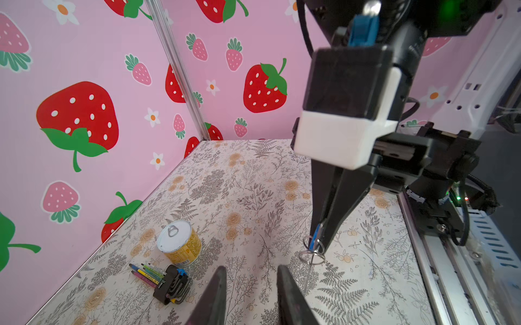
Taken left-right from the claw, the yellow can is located 151 mm left.
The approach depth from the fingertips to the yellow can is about 219 mm.
